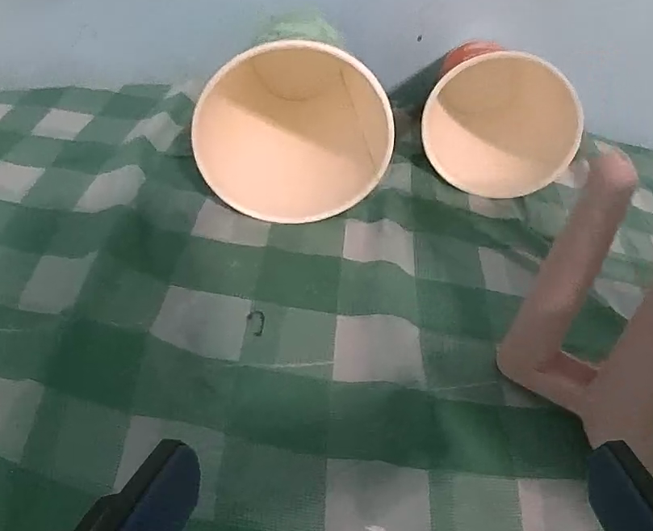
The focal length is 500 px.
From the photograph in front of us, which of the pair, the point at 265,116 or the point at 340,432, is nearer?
the point at 340,432

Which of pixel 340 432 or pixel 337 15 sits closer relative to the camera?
pixel 340 432

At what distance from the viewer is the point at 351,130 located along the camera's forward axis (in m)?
0.235

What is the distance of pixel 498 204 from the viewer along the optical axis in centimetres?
27.1

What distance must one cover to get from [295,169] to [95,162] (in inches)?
4.42

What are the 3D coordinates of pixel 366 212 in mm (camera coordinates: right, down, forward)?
(19, -26, 245)

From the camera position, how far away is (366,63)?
33.0cm

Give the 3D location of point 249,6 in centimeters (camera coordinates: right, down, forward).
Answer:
(-5.5, -17.1, 29.4)

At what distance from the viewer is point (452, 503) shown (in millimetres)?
148

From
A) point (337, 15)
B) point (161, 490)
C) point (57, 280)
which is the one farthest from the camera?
point (337, 15)

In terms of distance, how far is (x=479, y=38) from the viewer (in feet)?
1.037

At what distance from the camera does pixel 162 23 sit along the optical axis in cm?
29.6

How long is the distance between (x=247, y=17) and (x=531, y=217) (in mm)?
223

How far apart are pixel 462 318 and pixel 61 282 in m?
0.173

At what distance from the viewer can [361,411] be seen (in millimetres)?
169

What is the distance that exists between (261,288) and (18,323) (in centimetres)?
10.4

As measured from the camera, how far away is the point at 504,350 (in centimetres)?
18.7

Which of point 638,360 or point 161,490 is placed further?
point 638,360

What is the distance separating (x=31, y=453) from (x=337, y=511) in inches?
4.18

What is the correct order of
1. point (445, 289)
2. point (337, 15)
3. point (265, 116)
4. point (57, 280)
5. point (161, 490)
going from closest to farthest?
1. point (161, 490)
2. point (57, 280)
3. point (445, 289)
4. point (265, 116)
5. point (337, 15)

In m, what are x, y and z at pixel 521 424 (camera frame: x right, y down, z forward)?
(0.074, 0.061, 0.173)

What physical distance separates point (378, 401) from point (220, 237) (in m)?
0.102

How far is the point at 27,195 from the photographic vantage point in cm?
22.4
